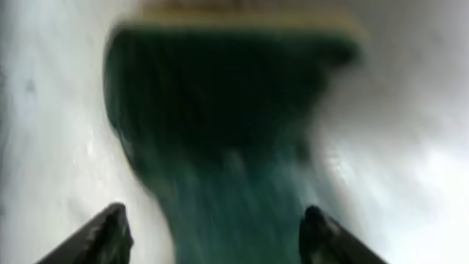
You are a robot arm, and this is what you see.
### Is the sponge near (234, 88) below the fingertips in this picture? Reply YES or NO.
NO.

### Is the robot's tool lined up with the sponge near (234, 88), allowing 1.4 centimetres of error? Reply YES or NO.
NO.

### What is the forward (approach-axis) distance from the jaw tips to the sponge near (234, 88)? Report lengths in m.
0.027 metres.

